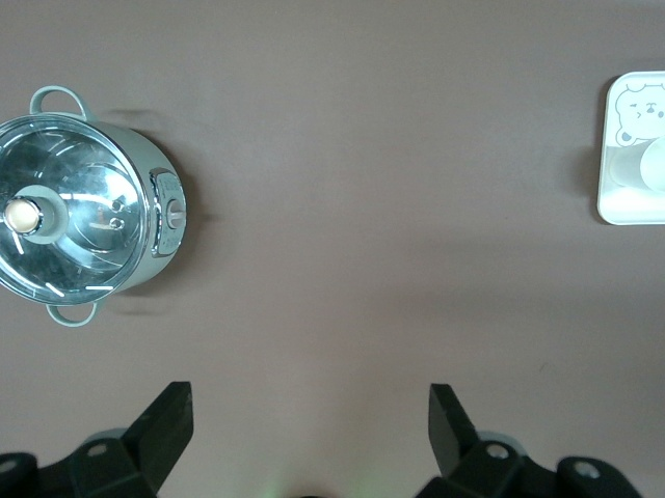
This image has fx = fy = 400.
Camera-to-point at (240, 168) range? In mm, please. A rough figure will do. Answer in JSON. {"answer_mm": 621}
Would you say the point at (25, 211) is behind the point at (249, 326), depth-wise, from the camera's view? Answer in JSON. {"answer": false}
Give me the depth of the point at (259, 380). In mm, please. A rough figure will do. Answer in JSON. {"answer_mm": 676}
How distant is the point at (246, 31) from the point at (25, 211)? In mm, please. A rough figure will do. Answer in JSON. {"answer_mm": 382}
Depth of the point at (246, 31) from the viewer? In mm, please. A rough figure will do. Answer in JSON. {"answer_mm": 590}
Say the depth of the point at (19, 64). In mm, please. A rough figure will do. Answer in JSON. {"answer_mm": 605}
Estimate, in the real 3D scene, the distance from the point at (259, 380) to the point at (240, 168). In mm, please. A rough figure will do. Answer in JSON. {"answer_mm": 349}
